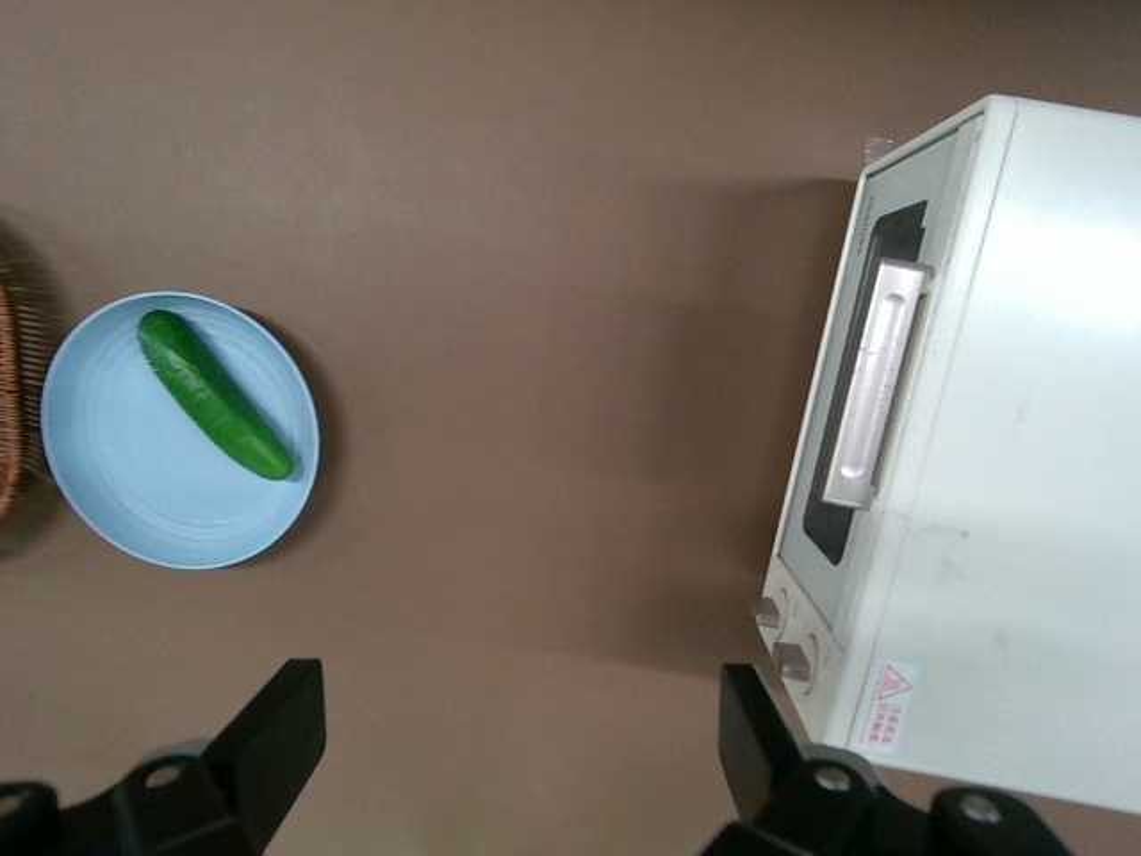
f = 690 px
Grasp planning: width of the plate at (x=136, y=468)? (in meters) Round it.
Approx. 0.22 meters
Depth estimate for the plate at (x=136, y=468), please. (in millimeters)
Approx. 571 millimeters
